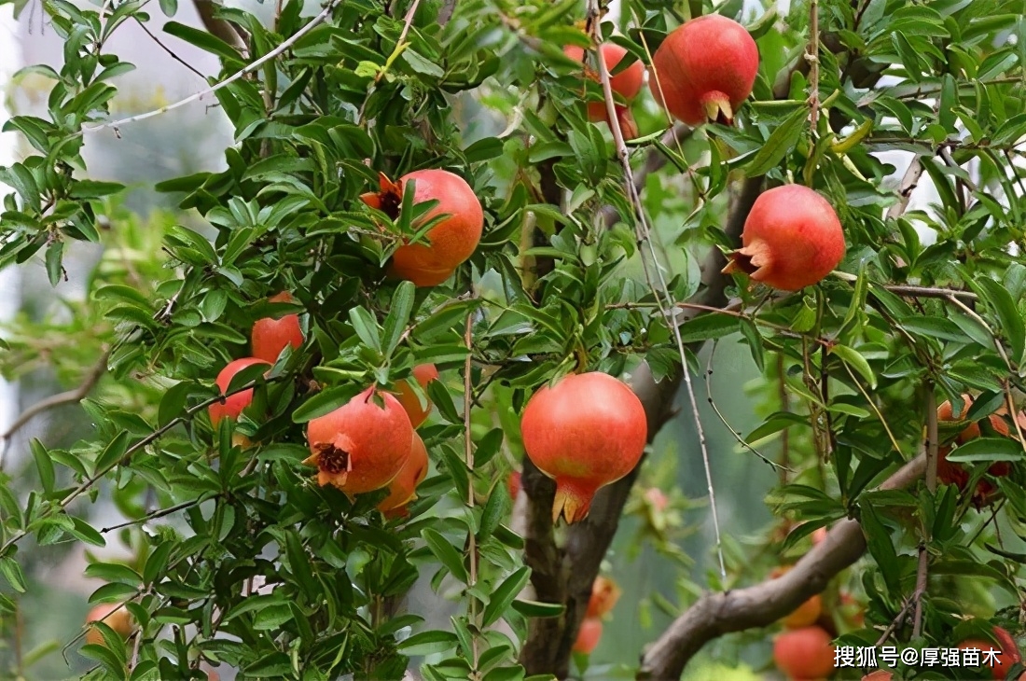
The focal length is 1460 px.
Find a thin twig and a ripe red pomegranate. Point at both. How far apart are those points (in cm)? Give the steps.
Thin twig: at (658, 271), depth ≈ 91.6 cm
Ripe red pomegranate: at (583, 437), depth ≈ 91.5 cm
Offset across the image ≈ 11.4 cm
Depth offset = 91.6 - 91.5 = 0.1 cm
Distance = √(offset across the image² + depth offset²) = √(11.4² + 0.1²) = 11.4 cm
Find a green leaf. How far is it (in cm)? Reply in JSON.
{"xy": [778, 144], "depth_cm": 97.0}
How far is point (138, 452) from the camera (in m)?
1.02
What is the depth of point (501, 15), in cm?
86.3
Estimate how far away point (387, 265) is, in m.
0.99
